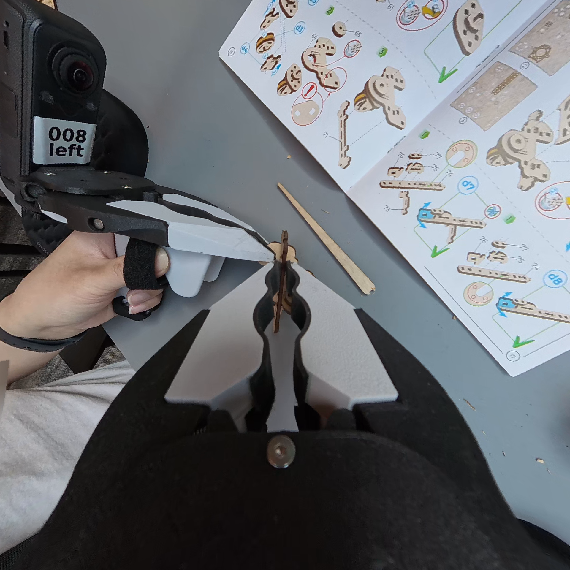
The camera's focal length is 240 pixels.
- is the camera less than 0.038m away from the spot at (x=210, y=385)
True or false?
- false
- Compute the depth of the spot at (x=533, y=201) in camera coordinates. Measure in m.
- In camera coordinates, the spot at (x=533, y=201) has a depth of 0.130m.
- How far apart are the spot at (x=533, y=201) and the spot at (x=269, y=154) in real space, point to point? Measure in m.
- The segment joining the spot at (x=533, y=201) and the spot at (x=269, y=154) has a length of 0.166m.
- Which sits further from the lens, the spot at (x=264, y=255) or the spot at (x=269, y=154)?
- In this photo, of the spot at (x=269, y=154) and the spot at (x=264, y=255), the more distant one is the spot at (x=269, y=154).
